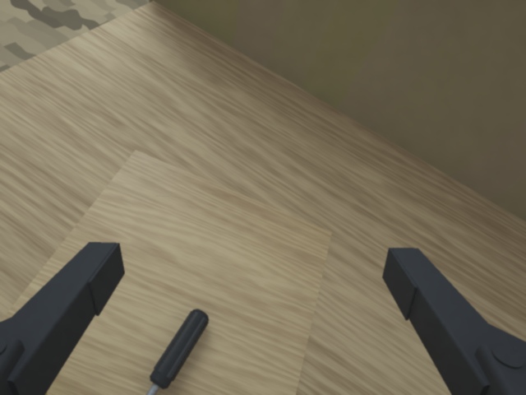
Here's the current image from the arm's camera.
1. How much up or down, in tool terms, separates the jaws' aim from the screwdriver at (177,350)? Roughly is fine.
down by 215 millimeters
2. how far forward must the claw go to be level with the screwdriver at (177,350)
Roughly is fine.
approximately 151 millimeters
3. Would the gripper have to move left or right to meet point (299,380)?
right
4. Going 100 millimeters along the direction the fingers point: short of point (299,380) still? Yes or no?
yes
